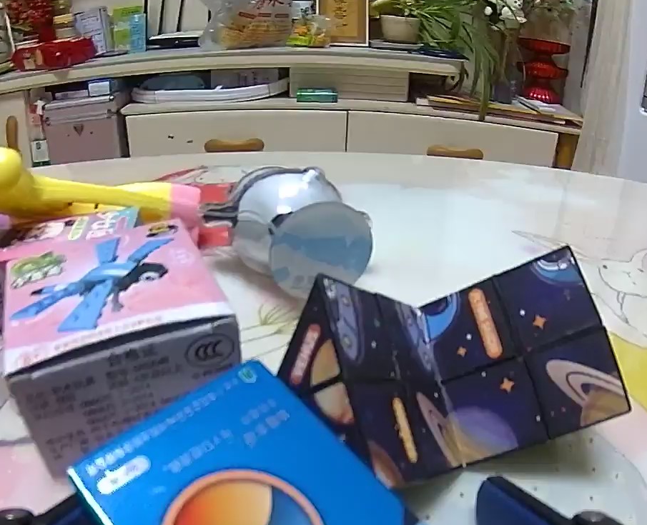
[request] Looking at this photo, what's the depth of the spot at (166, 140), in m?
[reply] ~1.218 m
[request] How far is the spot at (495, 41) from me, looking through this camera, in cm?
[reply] ~122.4 cm
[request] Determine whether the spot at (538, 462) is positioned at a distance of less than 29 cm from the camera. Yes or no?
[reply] yes
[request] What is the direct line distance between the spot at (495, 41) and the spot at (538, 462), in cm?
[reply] ~129.6 cm
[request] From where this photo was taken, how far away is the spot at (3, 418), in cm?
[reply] ~16.2 cm
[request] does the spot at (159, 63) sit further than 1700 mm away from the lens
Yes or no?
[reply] no
